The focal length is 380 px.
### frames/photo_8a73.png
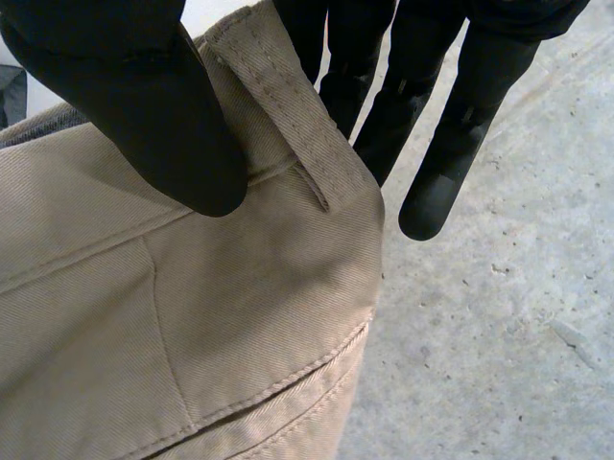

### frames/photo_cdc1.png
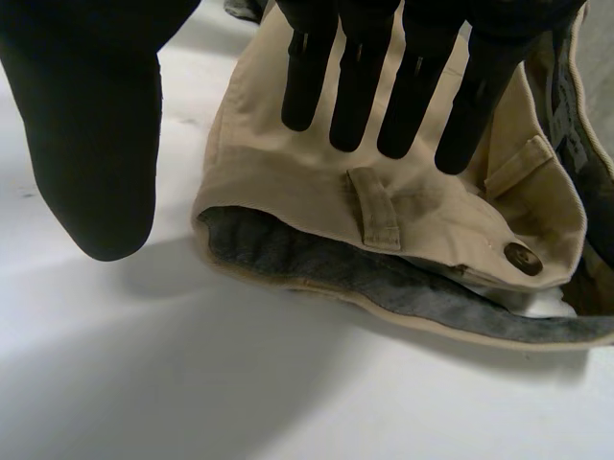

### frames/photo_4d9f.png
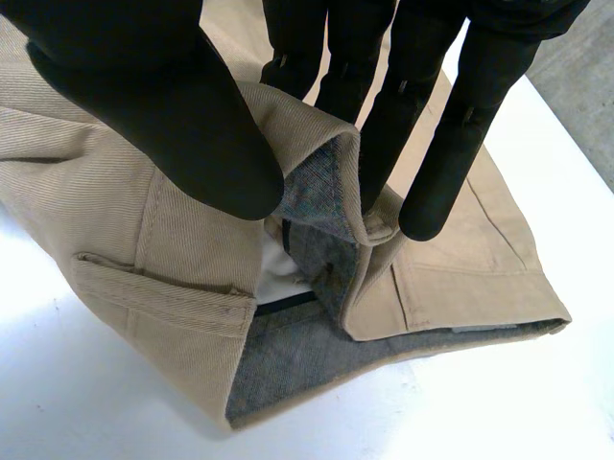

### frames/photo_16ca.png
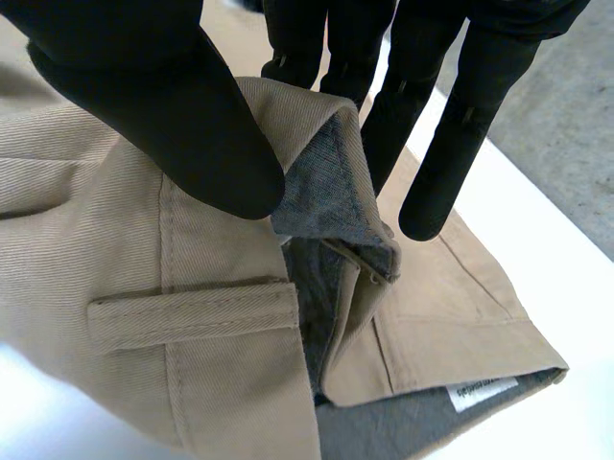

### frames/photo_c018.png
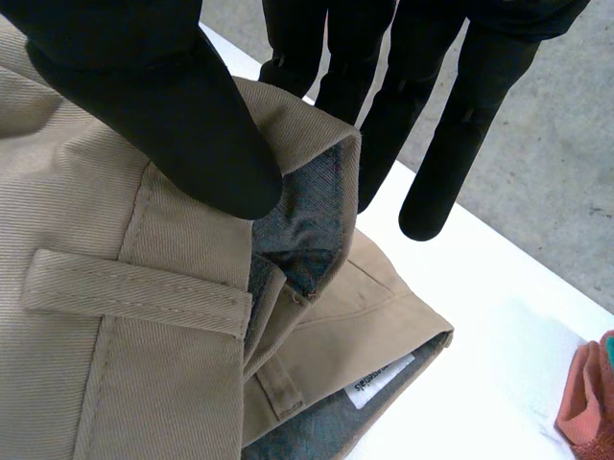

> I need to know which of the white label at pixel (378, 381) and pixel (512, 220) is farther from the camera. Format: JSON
{"answer": "pixel (512, 220)"}
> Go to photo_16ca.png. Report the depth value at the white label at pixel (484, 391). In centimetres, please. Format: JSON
{"answer_cm": 24.3}
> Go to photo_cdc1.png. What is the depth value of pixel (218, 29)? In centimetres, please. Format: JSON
{"answer_cm": 36.7}
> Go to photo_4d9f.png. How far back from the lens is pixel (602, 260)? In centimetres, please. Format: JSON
{"answer_cm": 41.7}
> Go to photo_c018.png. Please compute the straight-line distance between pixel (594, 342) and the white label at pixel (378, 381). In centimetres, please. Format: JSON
{"answer_cm": 31.1}
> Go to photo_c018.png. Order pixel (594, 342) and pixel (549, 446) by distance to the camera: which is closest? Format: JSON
{"answer": "pixel (549, 446)"}
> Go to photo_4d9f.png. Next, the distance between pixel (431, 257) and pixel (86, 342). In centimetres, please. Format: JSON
{"answer_cm": 21.4}
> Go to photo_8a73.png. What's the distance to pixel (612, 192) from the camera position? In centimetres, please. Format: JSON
{"answer_cm": 56.0}
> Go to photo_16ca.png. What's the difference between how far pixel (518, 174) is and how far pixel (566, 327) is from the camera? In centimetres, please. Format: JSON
{"answer_cm": 25.1}
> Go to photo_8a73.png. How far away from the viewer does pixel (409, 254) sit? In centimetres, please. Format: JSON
{"answer_cm": 60.7}
